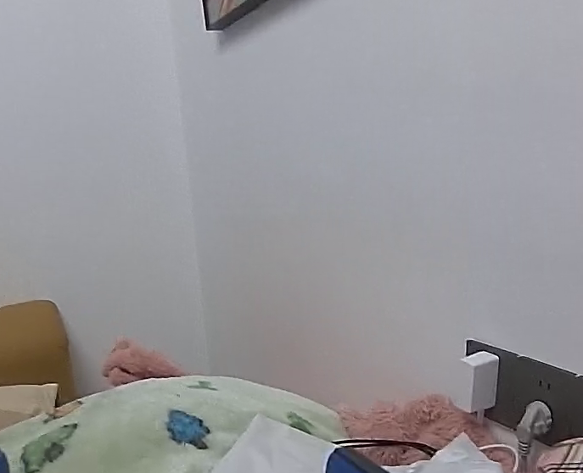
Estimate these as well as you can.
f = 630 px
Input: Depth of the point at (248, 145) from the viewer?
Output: I'd say 116.7 centimeters.
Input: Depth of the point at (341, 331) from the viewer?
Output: I'd say 96.4 centimeters.
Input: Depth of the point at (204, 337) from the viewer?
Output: I'd say 147.8 centimeters.
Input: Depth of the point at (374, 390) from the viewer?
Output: I'd say 89.8 centimeters.
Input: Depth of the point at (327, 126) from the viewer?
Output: I'd say 92.8 centimeters.
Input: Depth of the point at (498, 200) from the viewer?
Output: I'd say 65.5 centimeters.
